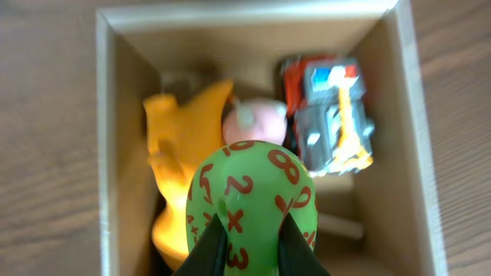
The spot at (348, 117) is 2.8 inches above the table.
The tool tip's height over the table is 5.7 inches.
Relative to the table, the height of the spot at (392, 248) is 1.9 inches.
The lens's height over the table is 9.6 inches.
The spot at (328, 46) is 1.4 inches above the table.
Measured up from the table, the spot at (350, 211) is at 0.0 inches.
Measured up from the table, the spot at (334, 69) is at 2.6 inches.
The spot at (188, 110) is 2.0 inches above the table.
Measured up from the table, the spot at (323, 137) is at 2.5 inches.
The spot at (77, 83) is 0.0 inches above the table.
